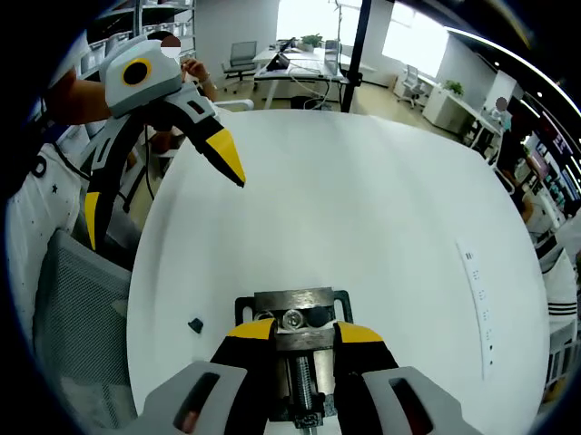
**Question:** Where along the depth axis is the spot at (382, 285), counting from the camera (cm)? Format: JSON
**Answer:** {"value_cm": 23.9}

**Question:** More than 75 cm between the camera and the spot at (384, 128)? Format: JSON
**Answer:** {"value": false}

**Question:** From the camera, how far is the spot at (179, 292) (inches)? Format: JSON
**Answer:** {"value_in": 8.4}

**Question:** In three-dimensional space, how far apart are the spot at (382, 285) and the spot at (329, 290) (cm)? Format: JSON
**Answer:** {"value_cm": 9.7}

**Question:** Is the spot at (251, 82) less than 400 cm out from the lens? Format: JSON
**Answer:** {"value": true}

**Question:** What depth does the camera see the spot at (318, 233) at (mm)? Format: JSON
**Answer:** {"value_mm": 275}

